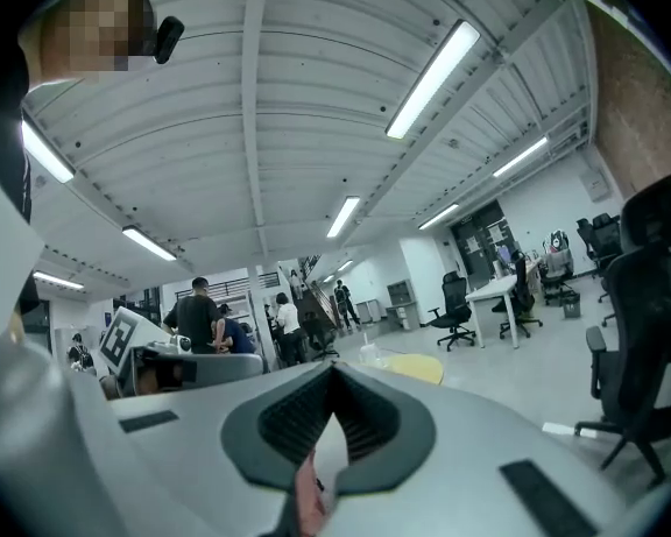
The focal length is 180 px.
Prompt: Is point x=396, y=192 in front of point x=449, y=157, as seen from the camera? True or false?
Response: false

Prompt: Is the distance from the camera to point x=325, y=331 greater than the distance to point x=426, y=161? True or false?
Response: true

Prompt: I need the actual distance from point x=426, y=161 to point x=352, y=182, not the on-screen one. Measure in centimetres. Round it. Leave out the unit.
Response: 127

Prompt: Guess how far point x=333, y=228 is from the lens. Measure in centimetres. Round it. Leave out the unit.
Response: 308

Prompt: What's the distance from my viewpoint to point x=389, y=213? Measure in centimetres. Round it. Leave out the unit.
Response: 394

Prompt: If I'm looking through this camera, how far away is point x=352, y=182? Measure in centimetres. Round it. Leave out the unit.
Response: 265

